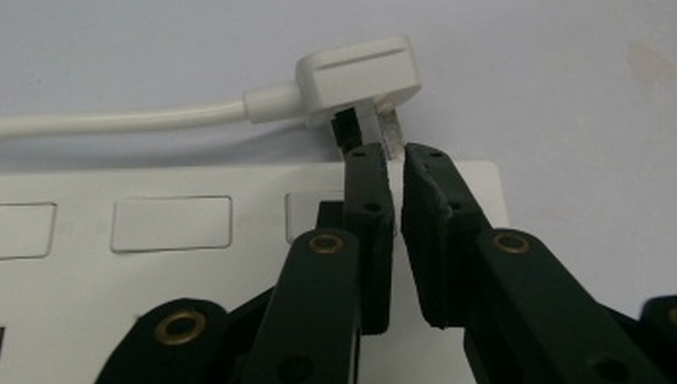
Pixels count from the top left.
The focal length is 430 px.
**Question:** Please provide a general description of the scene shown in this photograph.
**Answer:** A black two-fingered gripper extends into view above a white, flat object with rectangular outlines on its surface. Just beyond the fingertips is a white connector with exposed metal parts, attached to a white cable that runs off to the left. The background is a plain, pale surface.

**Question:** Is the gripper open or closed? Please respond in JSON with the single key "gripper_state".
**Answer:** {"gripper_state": "slightly open"}

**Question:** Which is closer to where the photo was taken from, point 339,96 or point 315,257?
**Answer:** That would be point 315,257.

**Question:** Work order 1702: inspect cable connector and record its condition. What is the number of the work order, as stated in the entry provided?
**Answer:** Work order 1702

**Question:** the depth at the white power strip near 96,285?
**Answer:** It's 10.9 cm away.

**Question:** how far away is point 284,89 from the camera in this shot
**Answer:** Somewhere near 13.0 cm.

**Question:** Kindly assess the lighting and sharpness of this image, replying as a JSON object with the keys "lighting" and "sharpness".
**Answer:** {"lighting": "dim and diffuse", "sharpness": "slightly soft"}

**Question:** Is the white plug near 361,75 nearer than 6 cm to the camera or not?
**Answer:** No

